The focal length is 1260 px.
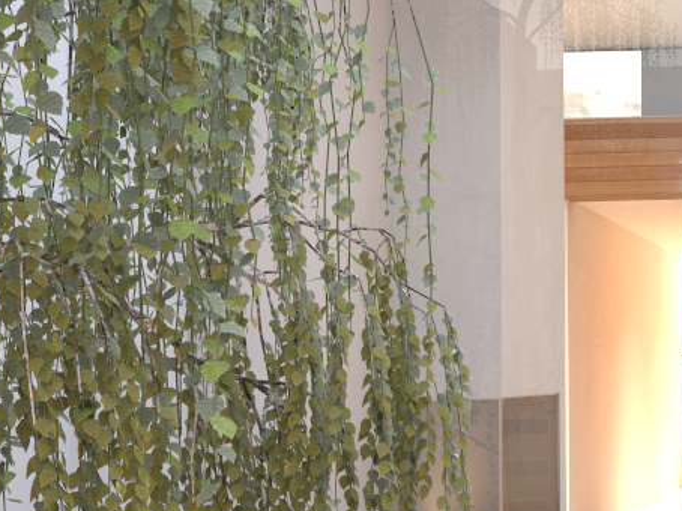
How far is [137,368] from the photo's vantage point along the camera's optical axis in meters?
1.75

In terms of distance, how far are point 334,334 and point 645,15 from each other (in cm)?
222

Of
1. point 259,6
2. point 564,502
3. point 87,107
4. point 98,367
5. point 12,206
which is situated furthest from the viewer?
point 564,502

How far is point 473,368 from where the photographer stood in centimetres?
406

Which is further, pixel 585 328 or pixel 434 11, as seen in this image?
pixel 434 11

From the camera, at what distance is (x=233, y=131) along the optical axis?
1.88m

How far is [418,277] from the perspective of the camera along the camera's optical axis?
4158 millimetres

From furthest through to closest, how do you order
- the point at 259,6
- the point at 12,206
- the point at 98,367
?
the point at 259,6, the point at 98,367, the point at 12,206

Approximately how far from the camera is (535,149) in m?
4.05

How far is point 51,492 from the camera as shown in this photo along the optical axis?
166cm

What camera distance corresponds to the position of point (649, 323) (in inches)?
152

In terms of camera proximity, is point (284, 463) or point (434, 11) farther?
point (434, 11)

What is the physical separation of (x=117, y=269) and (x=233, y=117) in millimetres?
252

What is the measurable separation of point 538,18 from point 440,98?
1.27 ft

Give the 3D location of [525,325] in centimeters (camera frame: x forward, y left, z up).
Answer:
(401, -52, -20)

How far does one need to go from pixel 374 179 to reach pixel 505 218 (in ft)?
1.40

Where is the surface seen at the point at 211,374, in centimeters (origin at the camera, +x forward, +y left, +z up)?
(154, 13, -13)

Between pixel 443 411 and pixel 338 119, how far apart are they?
231 cm

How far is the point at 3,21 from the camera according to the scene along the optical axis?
1411 millimetres

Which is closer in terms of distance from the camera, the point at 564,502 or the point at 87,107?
the point at 87,107

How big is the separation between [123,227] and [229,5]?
0.36 meters

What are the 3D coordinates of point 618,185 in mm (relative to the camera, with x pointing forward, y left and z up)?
(3936, -786, 230)

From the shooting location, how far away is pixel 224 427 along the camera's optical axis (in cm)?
154
